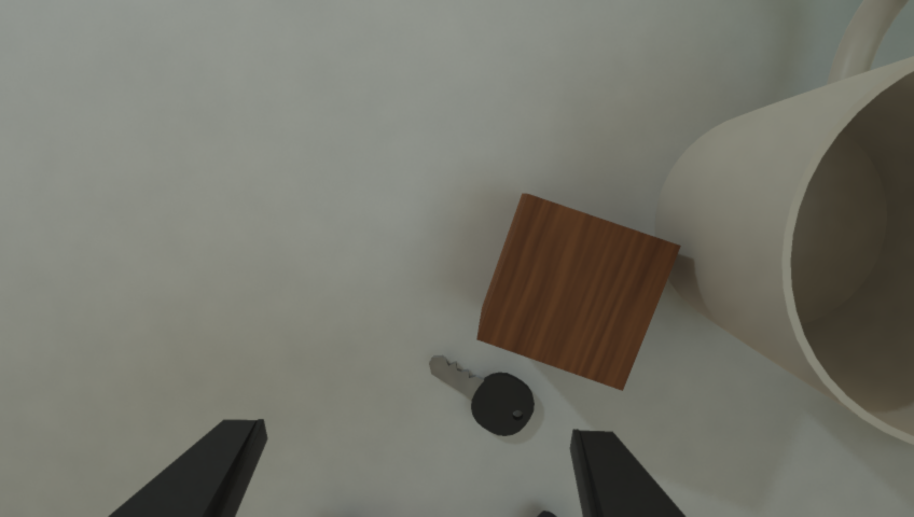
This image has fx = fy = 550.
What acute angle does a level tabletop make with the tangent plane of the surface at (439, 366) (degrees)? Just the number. 0
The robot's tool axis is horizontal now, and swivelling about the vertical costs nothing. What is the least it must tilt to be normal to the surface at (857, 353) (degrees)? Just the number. 1
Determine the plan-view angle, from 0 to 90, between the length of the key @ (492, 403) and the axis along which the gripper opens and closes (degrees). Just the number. 30
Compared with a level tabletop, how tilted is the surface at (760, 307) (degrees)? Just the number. 90
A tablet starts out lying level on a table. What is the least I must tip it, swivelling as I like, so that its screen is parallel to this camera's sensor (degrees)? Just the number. 8
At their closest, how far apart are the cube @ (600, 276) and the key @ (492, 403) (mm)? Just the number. 21
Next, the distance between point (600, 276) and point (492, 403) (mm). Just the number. 76
